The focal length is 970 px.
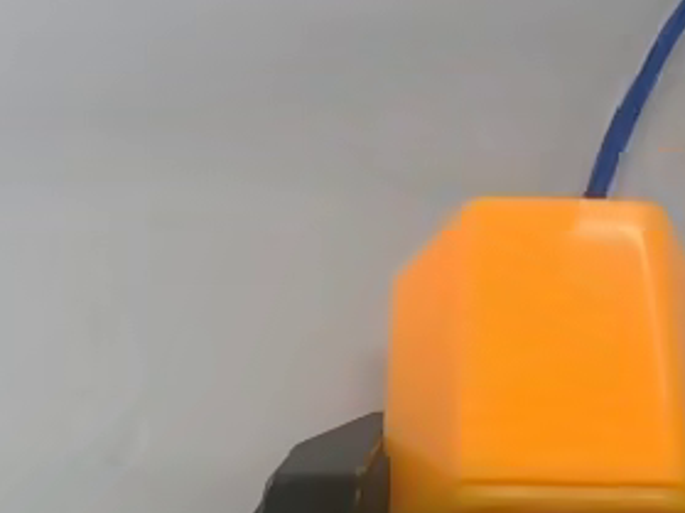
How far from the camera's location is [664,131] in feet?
0.397

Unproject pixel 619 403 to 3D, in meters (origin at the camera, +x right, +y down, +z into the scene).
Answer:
(0.023, 0.012, 0.076)

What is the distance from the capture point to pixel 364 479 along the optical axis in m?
0.075

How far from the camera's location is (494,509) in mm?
73

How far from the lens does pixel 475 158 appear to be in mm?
124

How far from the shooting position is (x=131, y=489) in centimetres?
10.9

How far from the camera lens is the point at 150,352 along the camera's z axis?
11.9 cm

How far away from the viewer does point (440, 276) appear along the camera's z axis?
0.090m

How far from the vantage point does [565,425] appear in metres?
0.075

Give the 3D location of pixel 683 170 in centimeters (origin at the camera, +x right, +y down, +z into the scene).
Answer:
(4.3, -1.1, 11.7)

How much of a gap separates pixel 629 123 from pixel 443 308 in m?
0.050

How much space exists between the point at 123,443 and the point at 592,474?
6.0 centimetres

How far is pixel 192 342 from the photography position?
118 millimetres

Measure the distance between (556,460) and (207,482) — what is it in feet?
0.155

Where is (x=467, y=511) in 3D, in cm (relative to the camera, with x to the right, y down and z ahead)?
(1.0, 2.0, 7.4)

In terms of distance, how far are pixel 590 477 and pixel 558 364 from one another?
11 millimetres
